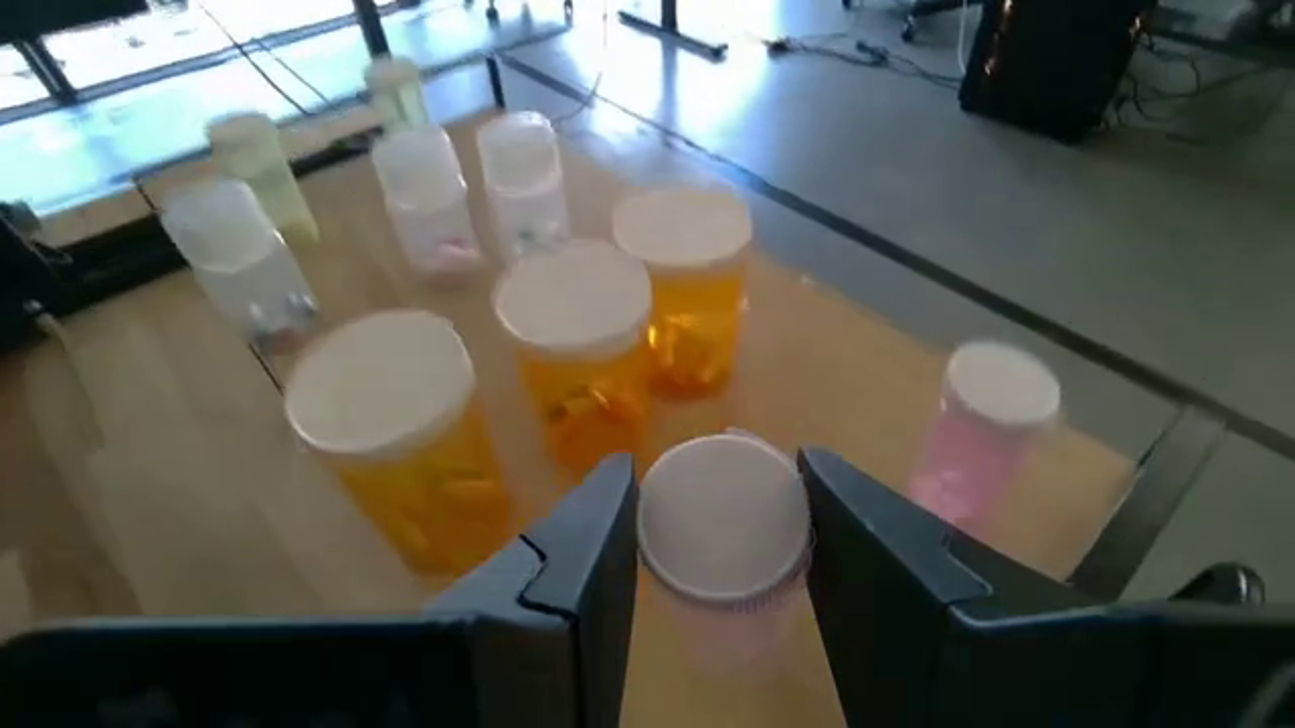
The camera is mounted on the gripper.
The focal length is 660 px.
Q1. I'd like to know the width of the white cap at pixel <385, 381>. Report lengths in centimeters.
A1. 4.4

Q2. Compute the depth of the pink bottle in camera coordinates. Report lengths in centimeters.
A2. 16.2

